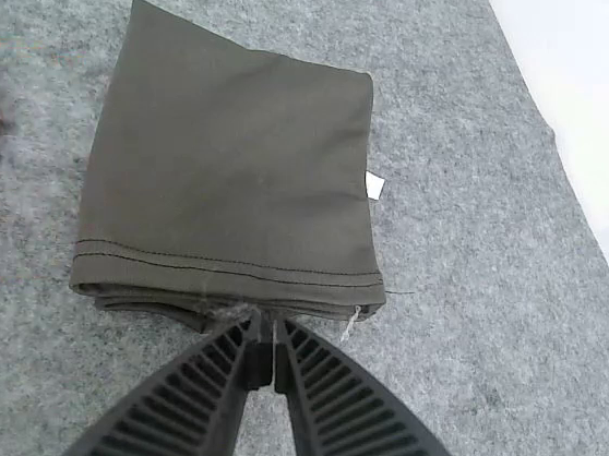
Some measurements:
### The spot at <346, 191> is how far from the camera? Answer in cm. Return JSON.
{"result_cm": 28.2}

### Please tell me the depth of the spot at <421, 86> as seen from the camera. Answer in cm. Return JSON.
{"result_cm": 40.0}

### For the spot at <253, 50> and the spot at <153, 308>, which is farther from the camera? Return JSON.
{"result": "spot at <253, 50>"}

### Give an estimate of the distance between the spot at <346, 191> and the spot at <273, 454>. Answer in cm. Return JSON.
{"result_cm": 14.4}

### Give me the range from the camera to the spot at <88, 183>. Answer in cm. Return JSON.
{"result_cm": 21.5}

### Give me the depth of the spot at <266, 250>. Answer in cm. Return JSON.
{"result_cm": 24.4}

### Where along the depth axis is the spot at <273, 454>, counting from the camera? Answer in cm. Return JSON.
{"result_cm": 23.4}

